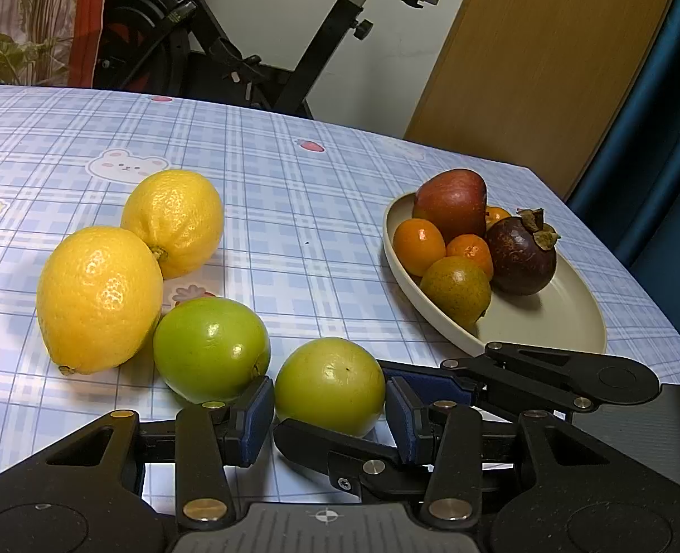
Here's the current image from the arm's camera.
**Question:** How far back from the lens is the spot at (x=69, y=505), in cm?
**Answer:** 5.2 cm.

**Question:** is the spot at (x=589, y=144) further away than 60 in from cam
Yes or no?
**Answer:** No.

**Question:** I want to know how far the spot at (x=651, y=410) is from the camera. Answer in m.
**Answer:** 0.120 m.

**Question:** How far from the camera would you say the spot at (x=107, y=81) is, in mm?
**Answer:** 1023 mm.

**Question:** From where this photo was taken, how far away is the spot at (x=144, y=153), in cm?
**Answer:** 30.7 cm.

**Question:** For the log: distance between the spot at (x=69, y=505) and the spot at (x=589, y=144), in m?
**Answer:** 0.785 m.

